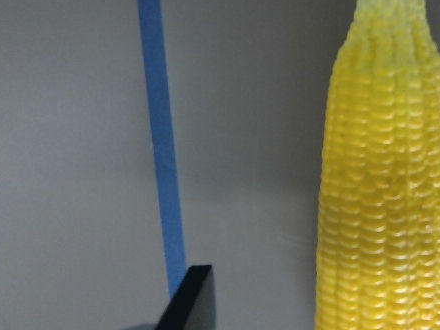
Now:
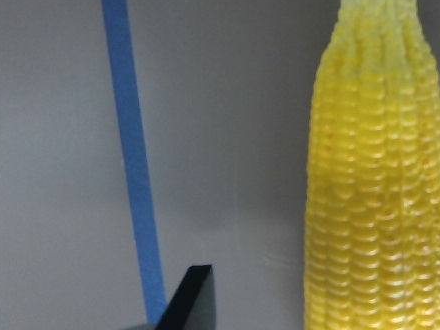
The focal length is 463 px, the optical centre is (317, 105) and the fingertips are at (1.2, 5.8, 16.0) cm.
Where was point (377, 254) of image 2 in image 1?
[384, 231]
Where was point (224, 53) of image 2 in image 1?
[248, 47]
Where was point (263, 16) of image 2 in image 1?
[284, 15]
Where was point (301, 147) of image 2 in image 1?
[316, 134]
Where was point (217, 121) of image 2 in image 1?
[239, 109]
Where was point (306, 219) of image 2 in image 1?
[320, 200]
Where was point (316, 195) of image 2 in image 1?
[330, 177]
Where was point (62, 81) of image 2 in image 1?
[98, 70]
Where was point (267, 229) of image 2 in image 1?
[283, 210]
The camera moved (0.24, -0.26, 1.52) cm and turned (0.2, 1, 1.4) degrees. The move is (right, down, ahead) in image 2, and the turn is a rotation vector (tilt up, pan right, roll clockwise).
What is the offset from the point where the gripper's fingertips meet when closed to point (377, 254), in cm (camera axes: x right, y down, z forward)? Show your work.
Same point in image 1: (384, 231)
Lens distortion: small
Corrected for the turn = (384, 231) rotated by (-0.2, -1, -1.4) degrees = (379, 231)
Disparity in y = 231 - 254 = -23 px
Pixels from centre = 231 - 105 = 126 px
Depth = (focal length × move down - pixels from centre × move ahead) / disparity = (463 × (-0.26) - 126 × 1.52) / (-23) = (-120.38 - 191.52) / (-23) = -311.9 / (-23) = 13.6 cm
Right of the camera = (x - centre x) × depth / focal length = (377 - 317) × 13.6 / 463 = 1.8 cm
Down from the camera = (y - centre y) × depth / focal length = (254 - 105) × 13.6 / 463 = 4.4 cm
Offset = (right, down, depth) - fingertips = (1.8, 4.4, 13.6) - (1.2, 5.8, 16.0) = (0.6, -1.4, -2.4) cm
Between the fingers? maybe
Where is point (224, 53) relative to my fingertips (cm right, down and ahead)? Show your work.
Same point in image 1: (248, 47)
Lens distortion: small
Corrected for the turn = (248, 47) rotated by (-0.2, -1, -1.4) degrees = (238, 50)
Disparity in x = 238 - 224 = 14 px
Pixels from centre = 238 - 317 = -79 px
Depth = (focal length × move right - pixels from centre × move ahead) / disparity = (463 × 0.24 - (-79) × 1.52) / 14 = (111.12 - (-120.08)) / 14 = 231.2 / 14 = 16.5 cm
Right of the camera = (x - centre x) × depth / focal length = (224 - 317) × 16.5 / 463 = -3.3 cm
Down from the camera = (y - centre y) × depth / focal length = (53 - 105) × 16.5 / 463 = -1.9 cm
Offset = (right, down, depth) - fingertips = (-3.3, -1.9, 16.5) - (1.2, 5.8, 16.0) = (-4.5, -7.7, 0.5) cm
Between the fingers? no
